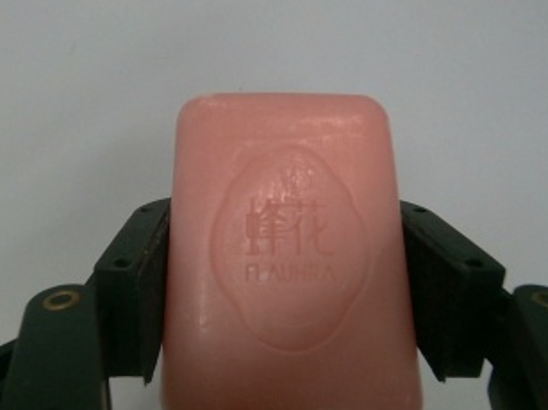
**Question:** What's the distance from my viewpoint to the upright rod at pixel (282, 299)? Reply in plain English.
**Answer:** I don't see an upright rod.

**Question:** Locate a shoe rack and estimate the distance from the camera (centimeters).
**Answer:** The camera can't see the shoe rack from here.

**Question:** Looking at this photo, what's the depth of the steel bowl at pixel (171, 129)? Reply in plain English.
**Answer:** I'd need a view that shows the steel bowl, and this one doesn't.

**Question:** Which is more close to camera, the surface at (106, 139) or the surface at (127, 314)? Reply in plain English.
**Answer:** It looks like the surface at (127, 314) is nearer.

